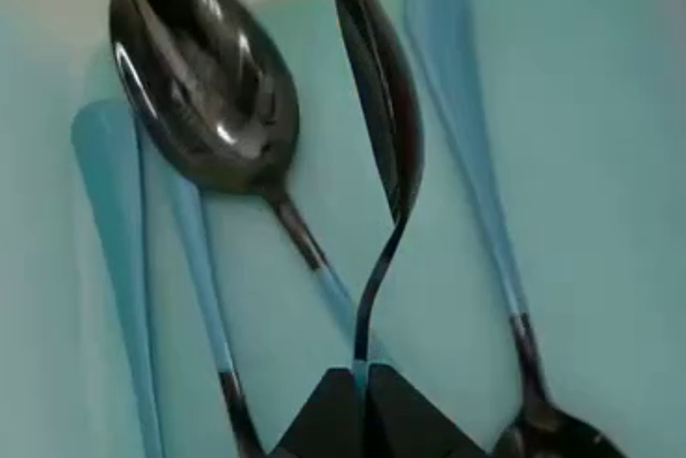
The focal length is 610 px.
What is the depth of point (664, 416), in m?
0.14
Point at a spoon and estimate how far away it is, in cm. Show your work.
Location: (199, 66)
Edges: (189, 177), (297, 115)
Apparent size = sqrt((297 - 189)^2 + (177 - 115)^2) = 125 px
Real size: about 3.3 cm
Depth = focal length * real size / apparent size = 610 * 3.3 / 125 = 16.1 cm
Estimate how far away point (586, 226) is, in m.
0.15
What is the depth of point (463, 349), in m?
0.15
